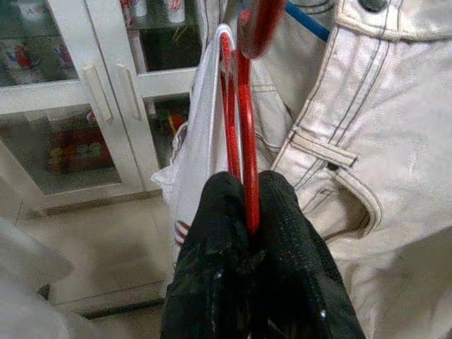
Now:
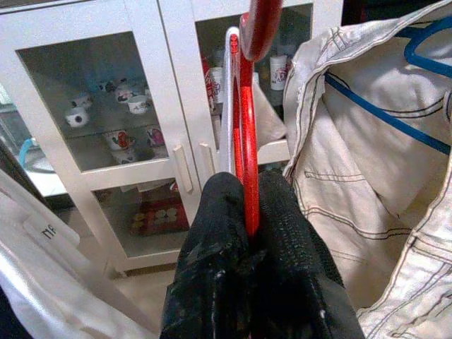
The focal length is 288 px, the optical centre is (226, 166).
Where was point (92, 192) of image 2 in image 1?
out of view
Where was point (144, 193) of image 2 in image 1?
[56, 123]
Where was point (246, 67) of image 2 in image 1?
on the gripper
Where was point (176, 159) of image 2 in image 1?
[89, 81]
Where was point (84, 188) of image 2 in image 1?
out of view
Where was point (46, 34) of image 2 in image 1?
out of view
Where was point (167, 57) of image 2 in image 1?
out of view
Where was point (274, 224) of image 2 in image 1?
on the gripper
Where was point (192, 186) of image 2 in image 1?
[111, 115]
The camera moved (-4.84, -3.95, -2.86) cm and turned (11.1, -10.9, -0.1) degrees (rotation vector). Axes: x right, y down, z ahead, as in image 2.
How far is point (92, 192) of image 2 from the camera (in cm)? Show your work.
Match in image 1: out of view, so can't triangulate
Depth by eye ≈ 79.6 cm
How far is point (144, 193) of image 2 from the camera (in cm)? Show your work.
Match in image 1: (56, 123)
Lens distortion: small
With the camera's turn undone = (56, 123) rotated by (-11.1, 10.9, 0.1) degrees = (124, 180)
Disparity in x = 124 − 144 = -20 px
Pixels from centre = 124 − 226 = -102 px
Depth = (focal length × move right − pixels from centre × move ahead) / disparity = (288 × (-4.84) − (-102) × (-2.86)) / (-20) = (-1393.92 − 291.72) / (-20) = -1685.64 / (-20) = 84.3 cm
